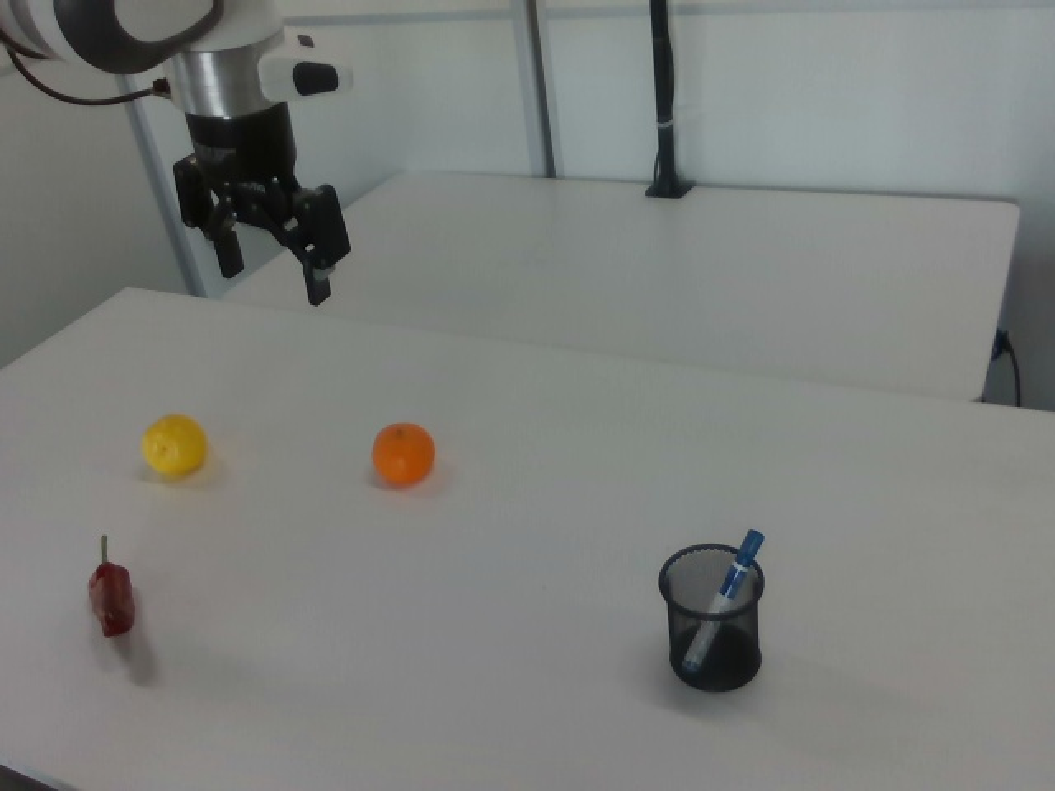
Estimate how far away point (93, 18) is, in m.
0.58
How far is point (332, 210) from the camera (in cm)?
77.5
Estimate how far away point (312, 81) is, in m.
0.72
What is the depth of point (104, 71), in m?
0.61
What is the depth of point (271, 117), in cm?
73.6
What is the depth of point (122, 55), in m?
0.61
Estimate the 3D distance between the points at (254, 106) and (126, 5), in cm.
13.2
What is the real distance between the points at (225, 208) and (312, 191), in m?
0.08
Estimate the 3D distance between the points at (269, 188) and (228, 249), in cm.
10.4
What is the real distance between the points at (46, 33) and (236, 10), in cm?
12.7
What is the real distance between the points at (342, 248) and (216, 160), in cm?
11.4
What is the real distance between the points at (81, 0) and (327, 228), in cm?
24.3
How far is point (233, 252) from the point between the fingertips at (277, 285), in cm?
4.9
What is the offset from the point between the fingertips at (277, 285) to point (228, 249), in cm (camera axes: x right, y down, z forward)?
-4.1, -3.0, -0.3
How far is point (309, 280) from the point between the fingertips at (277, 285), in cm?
5.4
